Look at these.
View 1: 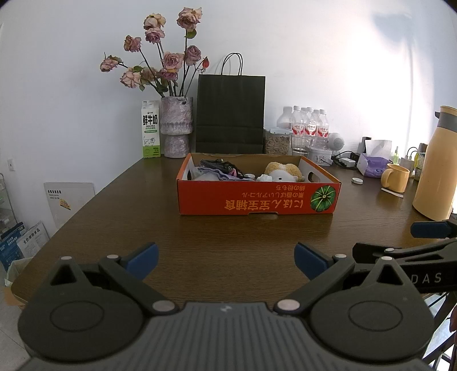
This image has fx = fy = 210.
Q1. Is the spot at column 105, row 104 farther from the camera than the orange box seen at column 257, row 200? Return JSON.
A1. {"value": true}

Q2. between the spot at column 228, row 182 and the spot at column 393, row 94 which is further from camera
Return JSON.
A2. {"value": "spot at column 393, row 94"}

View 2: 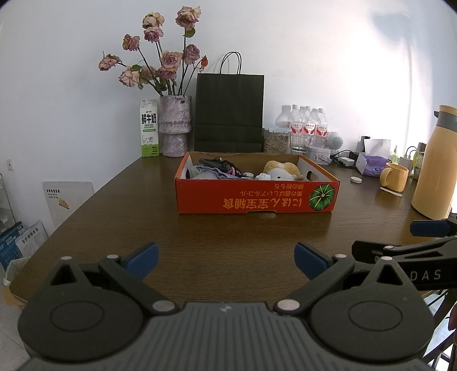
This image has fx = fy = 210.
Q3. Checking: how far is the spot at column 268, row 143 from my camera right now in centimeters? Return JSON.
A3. {"value_cm": 80.7}

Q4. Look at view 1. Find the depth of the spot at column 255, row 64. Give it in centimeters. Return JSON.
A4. {"value_cm": 78.5}

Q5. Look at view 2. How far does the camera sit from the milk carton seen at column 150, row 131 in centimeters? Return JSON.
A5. {"value_cm": 79.4}

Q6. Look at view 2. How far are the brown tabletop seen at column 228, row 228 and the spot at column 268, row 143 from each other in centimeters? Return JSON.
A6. {"value_cm": 52.8}

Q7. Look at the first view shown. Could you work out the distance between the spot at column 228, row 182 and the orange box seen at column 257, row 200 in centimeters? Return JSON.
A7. {"value_cm": 6.8}

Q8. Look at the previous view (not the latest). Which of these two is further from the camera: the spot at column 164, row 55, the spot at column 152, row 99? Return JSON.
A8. {"value": "spot at column 152, row 99"}

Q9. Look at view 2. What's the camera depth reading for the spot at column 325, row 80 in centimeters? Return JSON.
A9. {"value_cm": 80.3}

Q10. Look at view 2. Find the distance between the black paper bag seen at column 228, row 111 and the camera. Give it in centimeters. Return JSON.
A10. {"value_cm": 76.0}

